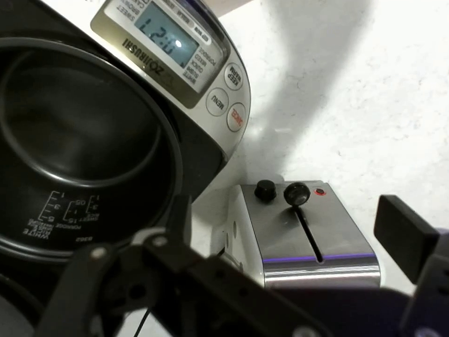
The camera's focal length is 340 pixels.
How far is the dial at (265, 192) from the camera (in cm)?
44.3
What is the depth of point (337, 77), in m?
0.434
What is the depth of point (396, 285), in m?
0.663
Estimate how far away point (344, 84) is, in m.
0.440
